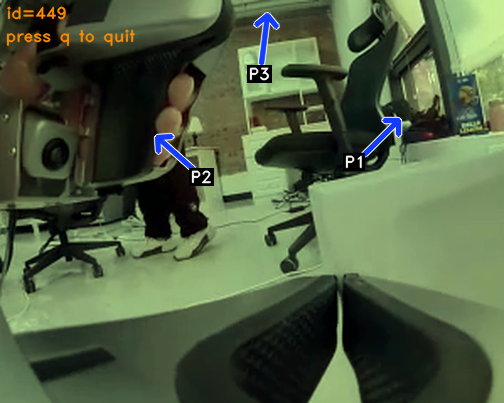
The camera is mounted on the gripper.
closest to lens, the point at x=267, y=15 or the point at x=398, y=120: The point at x=398, y=120.
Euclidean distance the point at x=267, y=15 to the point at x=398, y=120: 2.6 metres.
